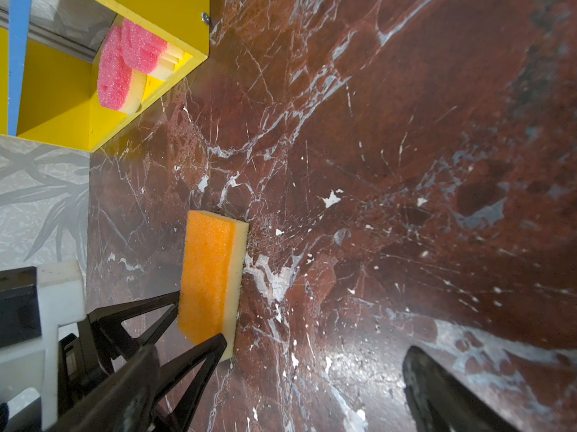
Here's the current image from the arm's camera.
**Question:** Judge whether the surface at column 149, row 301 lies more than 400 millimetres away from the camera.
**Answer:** No

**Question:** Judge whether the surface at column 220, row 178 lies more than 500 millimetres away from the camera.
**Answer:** No

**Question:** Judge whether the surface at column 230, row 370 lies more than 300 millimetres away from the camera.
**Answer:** No

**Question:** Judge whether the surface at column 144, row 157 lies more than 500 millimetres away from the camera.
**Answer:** No

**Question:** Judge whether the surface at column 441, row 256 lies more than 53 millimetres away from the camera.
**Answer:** Yes

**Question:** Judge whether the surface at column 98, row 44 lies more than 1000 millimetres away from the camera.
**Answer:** No

